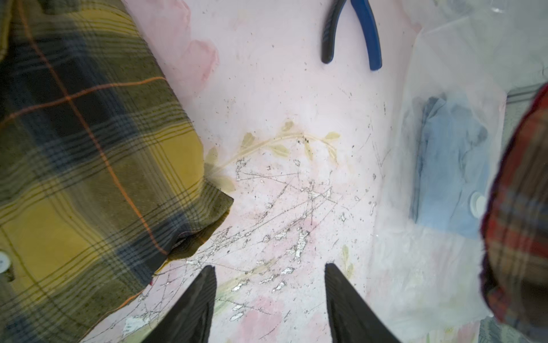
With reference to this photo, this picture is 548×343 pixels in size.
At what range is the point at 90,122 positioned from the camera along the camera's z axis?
0.407 feet

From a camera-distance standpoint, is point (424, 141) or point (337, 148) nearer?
point (337, 148)

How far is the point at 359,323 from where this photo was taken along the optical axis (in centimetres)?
6.2

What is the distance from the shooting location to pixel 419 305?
37.3cm

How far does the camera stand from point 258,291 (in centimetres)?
22.7

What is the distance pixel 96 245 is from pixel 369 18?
0.396 meters

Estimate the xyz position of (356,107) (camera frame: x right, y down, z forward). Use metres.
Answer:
(0.130, -0.084, 0.291)

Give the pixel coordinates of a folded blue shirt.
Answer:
(450, 166)

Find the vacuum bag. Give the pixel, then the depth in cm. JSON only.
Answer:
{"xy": [430, 75], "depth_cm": 37.5}

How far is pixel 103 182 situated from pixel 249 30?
198 mm

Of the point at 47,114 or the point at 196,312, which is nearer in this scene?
the point at 196,312

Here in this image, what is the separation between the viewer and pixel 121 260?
0.132 meters

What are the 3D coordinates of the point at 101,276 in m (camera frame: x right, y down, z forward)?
(-0.112, 0.068, 0.127)

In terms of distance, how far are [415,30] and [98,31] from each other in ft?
1.546

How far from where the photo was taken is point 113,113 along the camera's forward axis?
13.1 cm

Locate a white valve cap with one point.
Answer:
(477, 205)

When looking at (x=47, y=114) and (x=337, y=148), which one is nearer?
(x=47, y=114)

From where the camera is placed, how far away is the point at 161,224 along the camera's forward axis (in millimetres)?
136

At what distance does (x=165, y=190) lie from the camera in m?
0.137

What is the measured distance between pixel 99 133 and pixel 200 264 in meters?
0.142
